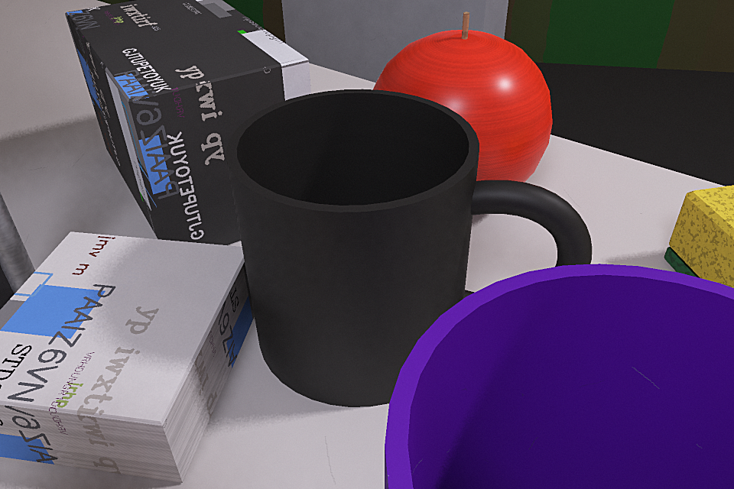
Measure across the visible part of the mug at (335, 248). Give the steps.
Actual size ≈ 8.6 cm
Opposite edges: (252, 306), (479, 149)
Size in pixels = √((479 − 252)² + (306 − 149)²) = 276 px
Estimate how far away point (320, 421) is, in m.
0.197
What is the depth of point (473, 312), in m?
0.101
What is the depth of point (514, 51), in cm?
25.5
